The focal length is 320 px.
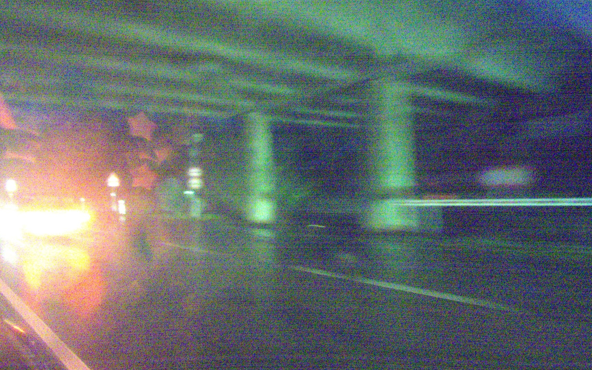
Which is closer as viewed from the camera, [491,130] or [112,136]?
[491,130]

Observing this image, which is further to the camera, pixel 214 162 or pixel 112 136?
pixel 112 136

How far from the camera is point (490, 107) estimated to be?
18081 millimetres

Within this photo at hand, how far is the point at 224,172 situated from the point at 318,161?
7.51 metres

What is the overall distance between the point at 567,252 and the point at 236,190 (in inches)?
716

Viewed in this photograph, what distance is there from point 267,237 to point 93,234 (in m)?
7.82

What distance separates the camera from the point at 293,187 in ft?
75.4

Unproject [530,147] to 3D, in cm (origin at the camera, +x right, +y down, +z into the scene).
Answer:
(1168, -184, 1632)

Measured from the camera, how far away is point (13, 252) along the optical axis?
27.4ft

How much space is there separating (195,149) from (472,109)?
25.6 m

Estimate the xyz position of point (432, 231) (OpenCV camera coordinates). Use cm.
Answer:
(472, 156, 1128)

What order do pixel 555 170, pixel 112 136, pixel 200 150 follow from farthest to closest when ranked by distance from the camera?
pixel 112 136 > pixel 200 150 > pixel 555 170

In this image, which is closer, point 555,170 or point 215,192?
point 555,170

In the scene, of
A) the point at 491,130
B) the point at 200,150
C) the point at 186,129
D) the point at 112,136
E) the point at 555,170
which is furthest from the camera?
the point at 112,136

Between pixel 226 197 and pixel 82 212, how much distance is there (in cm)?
1435

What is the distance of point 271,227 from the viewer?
14068 millimetres

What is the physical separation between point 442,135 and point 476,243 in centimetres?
1430

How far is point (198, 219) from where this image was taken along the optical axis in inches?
712

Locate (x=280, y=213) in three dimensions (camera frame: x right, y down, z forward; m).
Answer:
(-0.98, 1.71, 20.02)

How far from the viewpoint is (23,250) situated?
8.57 m

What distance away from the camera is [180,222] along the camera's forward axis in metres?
15.9

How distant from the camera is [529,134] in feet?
59.3

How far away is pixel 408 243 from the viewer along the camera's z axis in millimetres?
9389
